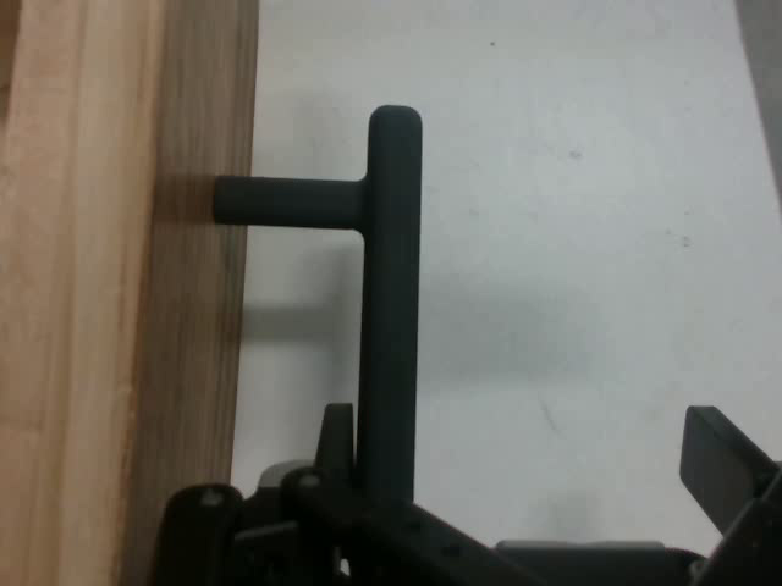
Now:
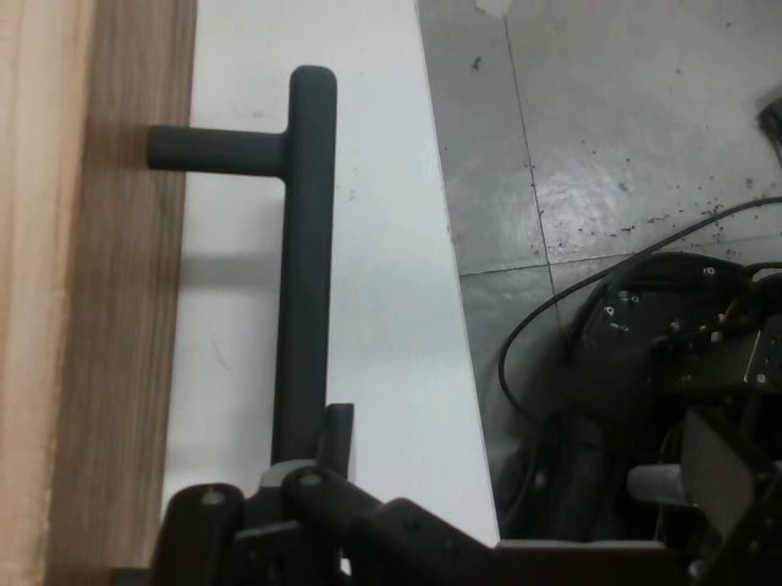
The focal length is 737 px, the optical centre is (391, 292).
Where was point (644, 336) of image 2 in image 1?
out of view
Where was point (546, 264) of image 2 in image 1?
hidden
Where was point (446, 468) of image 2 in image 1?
out of view
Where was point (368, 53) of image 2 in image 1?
[690, 84]
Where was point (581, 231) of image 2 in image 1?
hidden
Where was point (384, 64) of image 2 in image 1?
[708, 96]
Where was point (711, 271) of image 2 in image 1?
out of view
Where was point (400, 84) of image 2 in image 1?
[727, 118]
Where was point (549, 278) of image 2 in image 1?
hidden
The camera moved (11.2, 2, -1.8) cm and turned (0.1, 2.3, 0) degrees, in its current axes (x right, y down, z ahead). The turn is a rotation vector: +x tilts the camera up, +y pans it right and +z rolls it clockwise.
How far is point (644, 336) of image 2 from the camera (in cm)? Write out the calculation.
Same point in image 1: out of view, so can't triangulate
Estimated depth ≈ 71.9 cm
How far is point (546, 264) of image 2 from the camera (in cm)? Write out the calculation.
Same point in image 1: hidden, so can't triangulate
Estimated depth ≈ 87.8 cm
